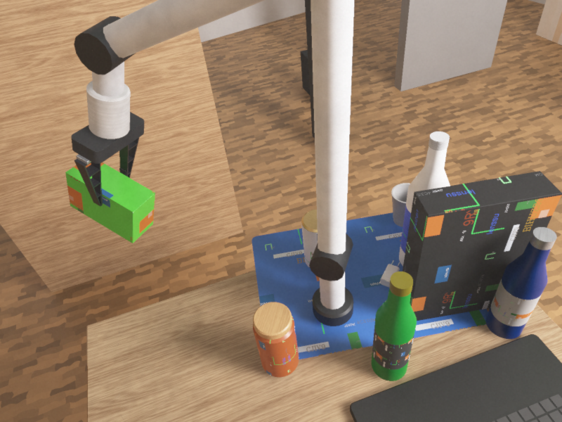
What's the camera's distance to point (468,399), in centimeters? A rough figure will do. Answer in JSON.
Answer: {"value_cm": 67}
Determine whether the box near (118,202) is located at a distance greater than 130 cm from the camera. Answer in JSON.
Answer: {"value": false}
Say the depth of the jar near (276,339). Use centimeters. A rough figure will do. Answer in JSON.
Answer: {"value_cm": 65}
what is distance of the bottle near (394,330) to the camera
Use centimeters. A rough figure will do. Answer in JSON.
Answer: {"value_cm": 61}
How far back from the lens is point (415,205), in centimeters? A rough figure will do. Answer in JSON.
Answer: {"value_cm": 65}
